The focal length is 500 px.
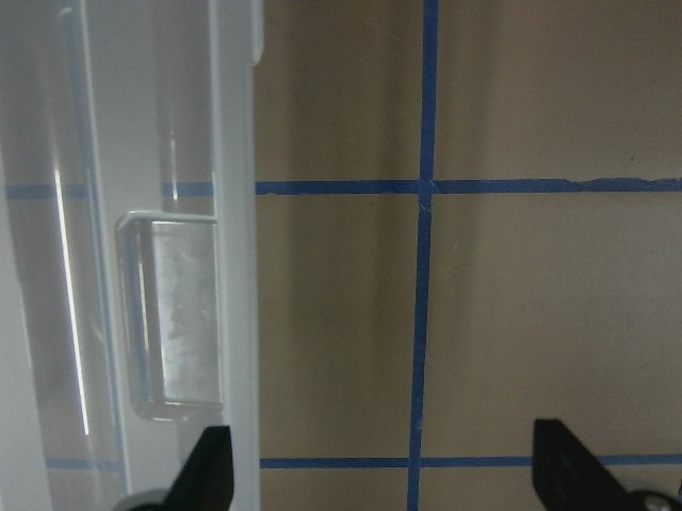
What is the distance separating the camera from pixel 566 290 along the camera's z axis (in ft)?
1.270

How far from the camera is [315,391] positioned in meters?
0.412

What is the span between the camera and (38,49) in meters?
0.341

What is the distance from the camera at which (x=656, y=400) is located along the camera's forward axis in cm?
41.3

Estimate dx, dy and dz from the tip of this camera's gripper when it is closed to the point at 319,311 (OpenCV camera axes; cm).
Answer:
(-3.1, -1.3, 23.3)

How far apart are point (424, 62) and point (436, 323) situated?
0.196 meters

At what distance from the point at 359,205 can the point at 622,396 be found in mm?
273

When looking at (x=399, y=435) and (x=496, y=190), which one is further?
(x=399, y=435)

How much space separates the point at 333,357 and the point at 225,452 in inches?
10.65

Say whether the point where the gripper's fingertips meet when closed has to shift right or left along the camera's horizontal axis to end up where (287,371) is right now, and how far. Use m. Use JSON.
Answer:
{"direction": "left", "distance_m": 0.058}

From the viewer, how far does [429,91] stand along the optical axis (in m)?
0.349

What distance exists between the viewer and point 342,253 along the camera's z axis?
381 mm

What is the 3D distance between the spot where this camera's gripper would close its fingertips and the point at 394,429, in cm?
27.9

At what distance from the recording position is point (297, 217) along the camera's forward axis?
0.373 m

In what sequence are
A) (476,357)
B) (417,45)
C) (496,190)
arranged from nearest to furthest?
1. (417,45)
2. (496,190)
3. (476,357)

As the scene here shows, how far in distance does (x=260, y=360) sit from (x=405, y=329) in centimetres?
12.1

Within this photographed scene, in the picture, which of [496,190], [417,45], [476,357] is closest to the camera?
[417,45]

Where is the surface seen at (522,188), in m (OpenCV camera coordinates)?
(0.133, -0.049, 0.366)

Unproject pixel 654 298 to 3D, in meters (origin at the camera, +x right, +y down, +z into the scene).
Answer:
(0.245, 0.034, 0.389)

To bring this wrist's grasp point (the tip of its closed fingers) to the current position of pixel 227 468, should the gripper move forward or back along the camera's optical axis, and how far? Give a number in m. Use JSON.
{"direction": "back", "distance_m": 0.022}

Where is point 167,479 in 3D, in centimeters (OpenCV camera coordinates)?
(-15.4, 19.7, 43.4)

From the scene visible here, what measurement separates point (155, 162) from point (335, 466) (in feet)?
0.961

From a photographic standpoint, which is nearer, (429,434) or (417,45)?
(417,45)

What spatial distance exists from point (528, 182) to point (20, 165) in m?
0.373

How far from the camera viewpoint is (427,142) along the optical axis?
358 millimetres

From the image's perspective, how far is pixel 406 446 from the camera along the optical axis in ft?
1.398

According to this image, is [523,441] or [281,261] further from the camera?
[523,441]
